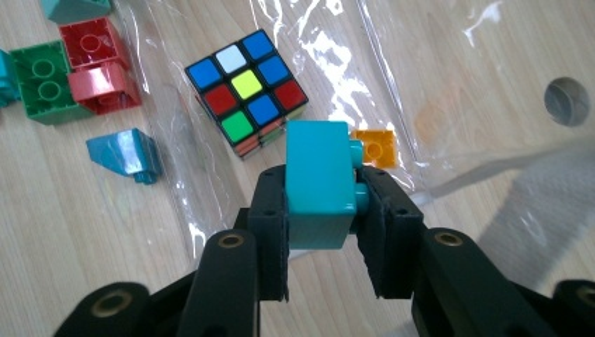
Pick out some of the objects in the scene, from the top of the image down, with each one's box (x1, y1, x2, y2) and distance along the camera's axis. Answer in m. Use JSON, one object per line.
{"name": "clear plastic bag", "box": [115, 0, 421, 258], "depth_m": 0.230}
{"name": "clear plastic bag", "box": [358, 0, 595, 188], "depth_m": 0.276}
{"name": "red toy block", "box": [59, 17, 129, 70], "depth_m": 0.209}
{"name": "rubik's cube", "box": [185, 29, 307, 157], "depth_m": 0.184}
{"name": "red toy block", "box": [67, 63, 140, 115], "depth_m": 0.197}
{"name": "blue sloped toy block", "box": [87, 128, 161, 184], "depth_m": 0.194}

